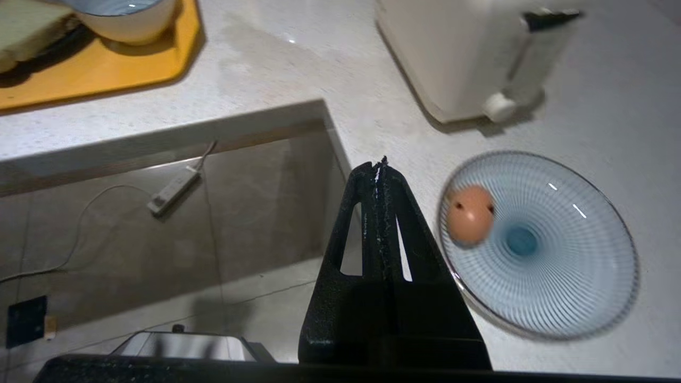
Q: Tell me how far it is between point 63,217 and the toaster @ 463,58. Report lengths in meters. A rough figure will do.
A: 1.44 m
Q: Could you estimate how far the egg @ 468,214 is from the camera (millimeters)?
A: 304 mm
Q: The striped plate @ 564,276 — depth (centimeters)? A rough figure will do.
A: 32 cm
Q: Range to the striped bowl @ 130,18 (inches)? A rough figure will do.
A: 15 in
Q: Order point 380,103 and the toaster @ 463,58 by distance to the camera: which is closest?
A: the toaster @ 463,58
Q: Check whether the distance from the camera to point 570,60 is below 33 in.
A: yes
